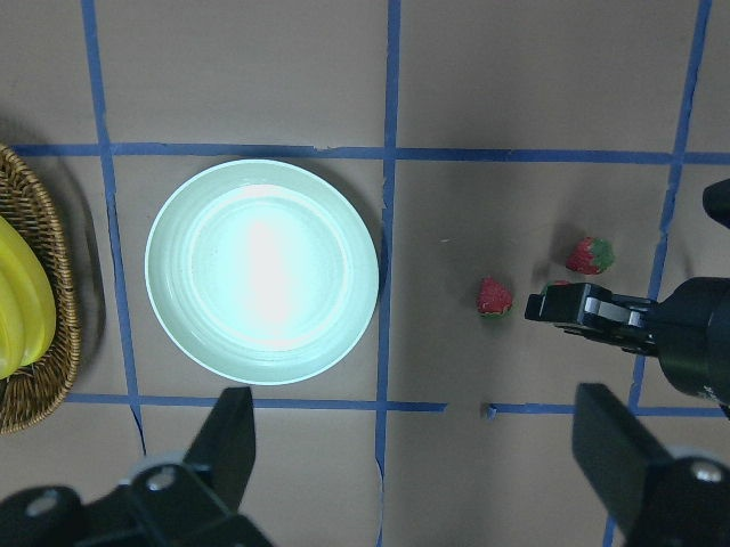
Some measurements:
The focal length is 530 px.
<question>Is the strawberry at (591, 256) inside 400 mm of the manipulator's finger tips?
[A] No
[B] Yes</question>
<answer>B</answer>
<question>Determine the axial distance between the fingertips and the pale mint plate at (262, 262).
[A] 305 mm
[B] 103 mm
[C] 212 mm
[D] 148 mm</question>
<answer>A</answer>
<question>What lateral offset separates the pale mint plate from the gripper's fingertips?
[A] left by 115 mm
[B] right by 115 mm</question>
<answer>A</answer>
